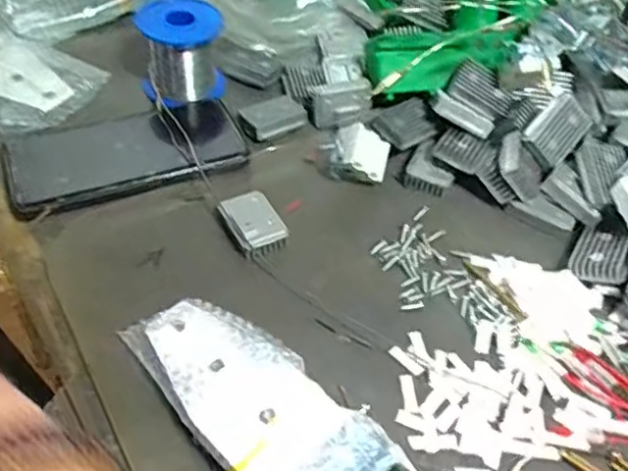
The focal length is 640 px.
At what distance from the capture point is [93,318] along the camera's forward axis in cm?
37.4

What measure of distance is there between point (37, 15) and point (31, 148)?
13.9 centimetres

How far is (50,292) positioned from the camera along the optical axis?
0.39m

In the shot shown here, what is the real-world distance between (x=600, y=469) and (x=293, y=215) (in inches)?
9.30

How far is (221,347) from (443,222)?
18.6 centimetres

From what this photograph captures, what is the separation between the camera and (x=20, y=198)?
41.1 centimetres

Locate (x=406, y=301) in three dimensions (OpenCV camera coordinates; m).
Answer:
(0.058, 0.041, 0.404)

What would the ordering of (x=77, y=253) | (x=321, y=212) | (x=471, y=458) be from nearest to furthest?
(x=471, y=458) < (x=77, y=253) < (x=321, y=212)

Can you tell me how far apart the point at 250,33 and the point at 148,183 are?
0.18 meters

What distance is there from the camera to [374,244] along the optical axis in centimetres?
42.9

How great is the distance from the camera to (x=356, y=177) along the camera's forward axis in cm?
46.2

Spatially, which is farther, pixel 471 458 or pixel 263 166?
pixel 263 166

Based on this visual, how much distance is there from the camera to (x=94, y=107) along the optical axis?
0.48 meters

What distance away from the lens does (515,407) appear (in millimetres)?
362

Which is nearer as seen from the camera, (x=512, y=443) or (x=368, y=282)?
(x=512, y=443)

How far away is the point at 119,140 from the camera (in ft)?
1.49

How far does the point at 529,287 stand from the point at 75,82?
351mm

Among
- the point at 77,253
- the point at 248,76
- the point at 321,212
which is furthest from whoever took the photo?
the point at 248,76

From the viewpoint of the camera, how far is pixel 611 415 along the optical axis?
365 mm

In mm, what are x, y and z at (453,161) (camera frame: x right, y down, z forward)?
(99, -53, 460)

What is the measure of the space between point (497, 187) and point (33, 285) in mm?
316

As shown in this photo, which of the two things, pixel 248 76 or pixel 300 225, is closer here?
pixel 300 225

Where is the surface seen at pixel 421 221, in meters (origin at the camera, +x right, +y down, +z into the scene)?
(0.074, -0.010, 0.446)
